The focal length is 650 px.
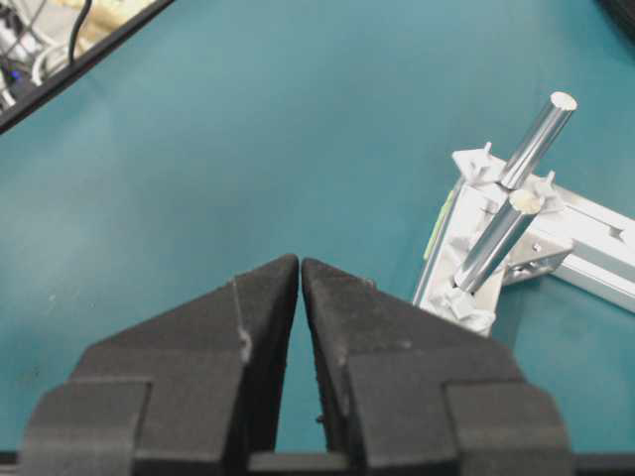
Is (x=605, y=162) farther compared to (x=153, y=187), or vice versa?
(x=605, y=162)

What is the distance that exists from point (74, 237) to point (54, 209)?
0.062ft

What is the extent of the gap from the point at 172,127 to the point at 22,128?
0.238 feet

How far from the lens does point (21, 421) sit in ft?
0.74

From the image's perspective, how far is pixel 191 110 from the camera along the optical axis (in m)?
0.35

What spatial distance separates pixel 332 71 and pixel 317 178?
3.85 inches

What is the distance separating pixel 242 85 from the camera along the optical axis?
375 mm

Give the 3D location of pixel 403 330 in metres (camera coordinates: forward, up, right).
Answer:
(0.091, -0.012, 0.013)

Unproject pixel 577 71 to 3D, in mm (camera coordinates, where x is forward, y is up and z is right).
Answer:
(472, 128, 193)

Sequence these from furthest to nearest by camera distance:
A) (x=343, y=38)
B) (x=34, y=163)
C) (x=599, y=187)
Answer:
(x=343, y=38) > (x=599, y=187) > (x=34, y=163)

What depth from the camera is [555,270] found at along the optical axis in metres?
0.31

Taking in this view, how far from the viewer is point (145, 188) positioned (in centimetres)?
30.8

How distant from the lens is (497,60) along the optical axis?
45.6cm

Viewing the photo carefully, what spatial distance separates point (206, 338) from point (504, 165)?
10.11 inches

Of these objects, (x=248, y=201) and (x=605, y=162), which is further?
(x=605, y=162)

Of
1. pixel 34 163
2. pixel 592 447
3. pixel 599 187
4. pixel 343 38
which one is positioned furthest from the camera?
pixel 343 38

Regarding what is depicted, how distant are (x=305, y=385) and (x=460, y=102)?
0.23m

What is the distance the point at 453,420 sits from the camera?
7.1 centimetres

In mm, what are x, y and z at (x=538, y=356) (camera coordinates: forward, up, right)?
(290, -49, 101)

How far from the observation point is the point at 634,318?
0.32 meters

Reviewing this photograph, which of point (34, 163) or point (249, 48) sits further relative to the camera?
point (249, 48)

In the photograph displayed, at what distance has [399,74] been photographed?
16.41 inches

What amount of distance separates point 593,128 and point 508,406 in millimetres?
397
